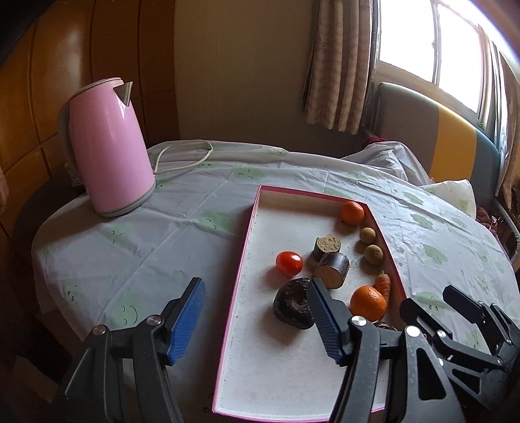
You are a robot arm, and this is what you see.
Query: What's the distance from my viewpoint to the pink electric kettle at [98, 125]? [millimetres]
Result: Depth: 202 millimetres.
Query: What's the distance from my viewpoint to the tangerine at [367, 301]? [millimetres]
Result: Depth: 165 millimetres.
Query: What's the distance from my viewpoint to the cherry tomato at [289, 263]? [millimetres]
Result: Depth: 208 millimetres.
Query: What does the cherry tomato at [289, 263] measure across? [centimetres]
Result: Best guess: 3.0 centimetres.
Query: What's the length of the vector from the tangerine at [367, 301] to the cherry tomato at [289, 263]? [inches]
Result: Looks like 3.6 inches.
